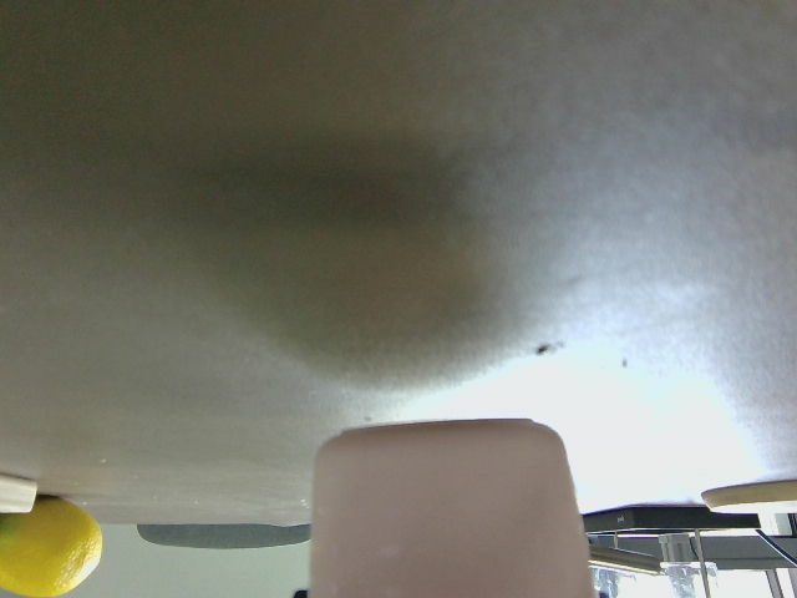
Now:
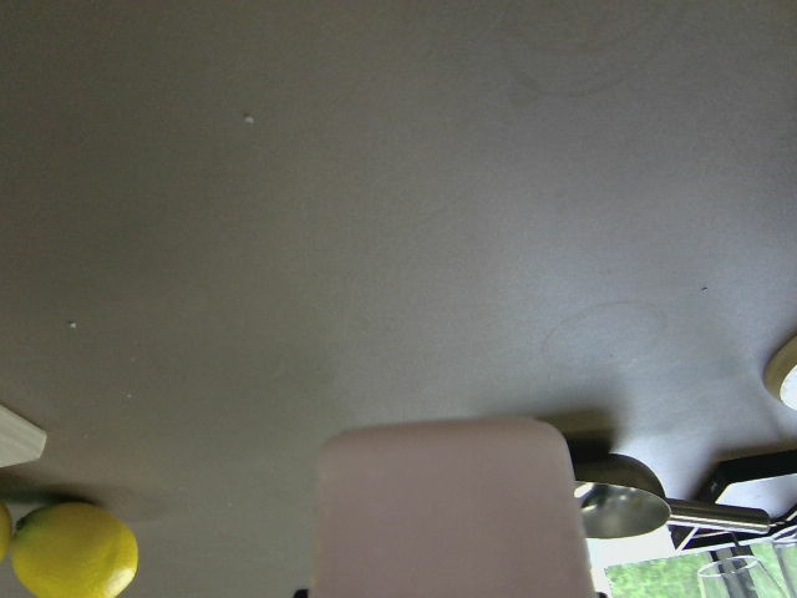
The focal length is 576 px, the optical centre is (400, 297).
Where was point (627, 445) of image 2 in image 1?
hidden
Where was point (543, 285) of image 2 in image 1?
hidden
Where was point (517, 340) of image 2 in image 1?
hidden
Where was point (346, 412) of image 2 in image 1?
hidden
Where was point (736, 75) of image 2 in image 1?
out of view
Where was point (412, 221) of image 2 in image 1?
hidden
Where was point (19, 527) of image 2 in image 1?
out of view
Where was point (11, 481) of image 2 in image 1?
out of view
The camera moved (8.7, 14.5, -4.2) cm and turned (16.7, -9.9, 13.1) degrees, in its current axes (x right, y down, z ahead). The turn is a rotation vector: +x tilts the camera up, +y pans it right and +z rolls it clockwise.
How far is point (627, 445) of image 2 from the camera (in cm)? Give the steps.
Match in image 1: hidden, so can't triangulate
Depth ≈ 43.1 cm
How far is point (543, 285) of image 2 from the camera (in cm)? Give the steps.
Match in image 1: hidden, so can't triangulate
Depth ≈ 28.4 cm
